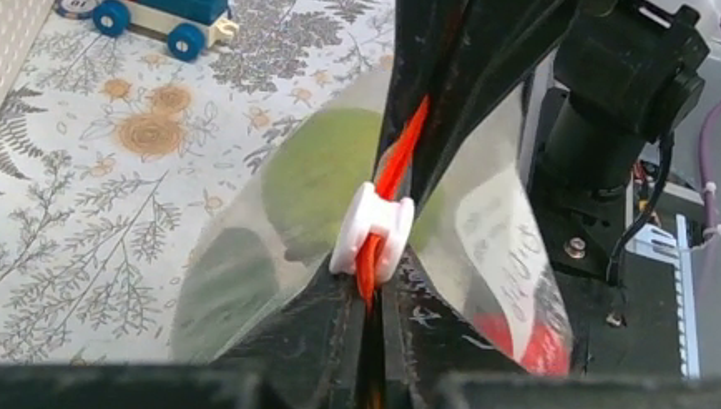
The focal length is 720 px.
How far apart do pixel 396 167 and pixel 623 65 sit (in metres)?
0.315

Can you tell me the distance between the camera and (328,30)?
616 millimetres

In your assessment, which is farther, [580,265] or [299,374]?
[580,265]

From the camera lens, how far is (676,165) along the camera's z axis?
56.1 centimetres

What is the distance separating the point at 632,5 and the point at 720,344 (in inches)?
8.47

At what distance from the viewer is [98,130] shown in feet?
1.582

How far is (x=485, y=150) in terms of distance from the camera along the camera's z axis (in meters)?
0.186

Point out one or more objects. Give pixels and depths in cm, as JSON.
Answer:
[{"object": "white slider", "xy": [371, 228], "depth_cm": 12.3}]

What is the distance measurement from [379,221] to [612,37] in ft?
1.124

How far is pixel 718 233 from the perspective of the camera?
1.660ft

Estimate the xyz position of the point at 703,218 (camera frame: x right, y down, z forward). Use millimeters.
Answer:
(253, 10, 518)

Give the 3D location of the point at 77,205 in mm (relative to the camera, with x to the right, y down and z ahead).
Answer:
(-170, 0, 435)

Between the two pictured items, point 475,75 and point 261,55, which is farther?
point 261,55

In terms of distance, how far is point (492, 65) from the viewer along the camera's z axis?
0.153 metres

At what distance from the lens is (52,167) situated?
45.3 centimetres

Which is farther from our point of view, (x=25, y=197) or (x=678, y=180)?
(x=678, y=180)

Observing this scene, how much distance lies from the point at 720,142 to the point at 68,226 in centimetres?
51.1

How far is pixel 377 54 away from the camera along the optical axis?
604 mm
